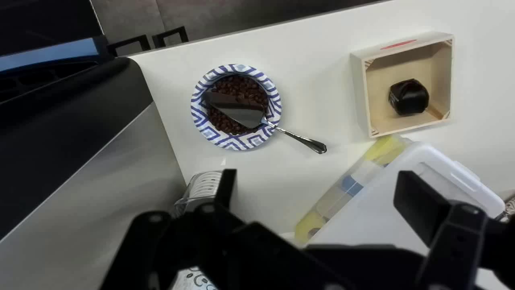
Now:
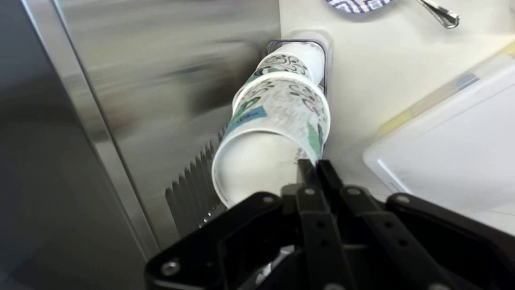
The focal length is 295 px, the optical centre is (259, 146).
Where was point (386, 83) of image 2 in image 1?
[288, 192]
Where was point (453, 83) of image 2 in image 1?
[339, 183]
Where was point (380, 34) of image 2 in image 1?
[270, 156]
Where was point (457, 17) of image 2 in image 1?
[324, 145]
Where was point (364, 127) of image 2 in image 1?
[281, 230]
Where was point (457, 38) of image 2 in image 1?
[331, 150]
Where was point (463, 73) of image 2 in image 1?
[344, 174]
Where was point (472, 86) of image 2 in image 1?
[353, 200]
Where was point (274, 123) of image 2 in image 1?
out of view
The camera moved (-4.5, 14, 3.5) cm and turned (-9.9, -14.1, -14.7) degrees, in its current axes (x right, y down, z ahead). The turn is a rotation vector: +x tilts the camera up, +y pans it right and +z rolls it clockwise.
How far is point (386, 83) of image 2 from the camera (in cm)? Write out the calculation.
Same point in image 1: (288, 192)
Lens distortion: small
With the camera's turn undone = (288, 192) rotated by (9.9, 14.1, 14.7) degrees = (356, 158)
Parallax in y = 158 - 83 = 75 px
Pixels from centre = 158 - 146 = 12 px
Depth = (focal length * move down - pixels from centre * move ahead) / parallax = (295 * 14 - 12 * 3.5) / 75 = (4130 - 42) / 75 = 4088 / 75 = 54.5 cm
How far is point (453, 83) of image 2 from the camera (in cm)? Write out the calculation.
Same point in image 1: (339, 183)
Lens distortion: small
With the camera's turn undone = (339, 183) rotated by (9.9, 14.1, 14.7) degrees = (415, 164)
Parallax in y = 164 - 83 = 81 px
Pixels from centre = 164 - 146 = 18 px
Depth = (focal length * move down - pixels from centre * move ahead) / parallax = (295 * 14 - 18 * 3.5) / 81 = (4130 - 63) / 81 = 4067 / 81 = 50.2 cm
